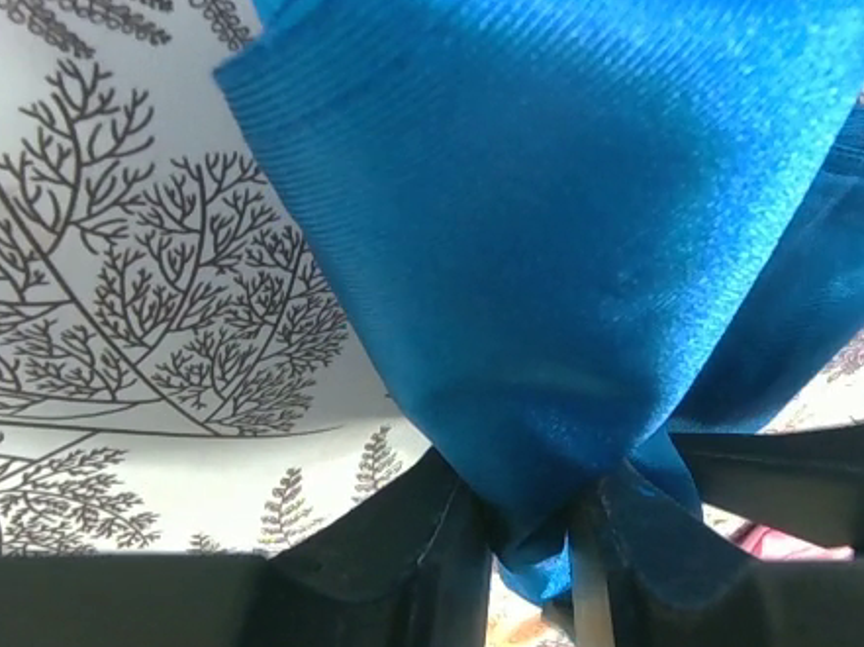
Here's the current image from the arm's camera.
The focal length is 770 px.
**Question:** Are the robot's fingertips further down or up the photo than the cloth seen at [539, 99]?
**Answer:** The robot's fingertips are further down in the photo.

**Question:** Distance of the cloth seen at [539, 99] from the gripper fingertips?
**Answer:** Distance is 8.0 centimeters.

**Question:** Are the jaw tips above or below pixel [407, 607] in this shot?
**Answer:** The jaw tips appear above pixel [407, 607] in the shot.

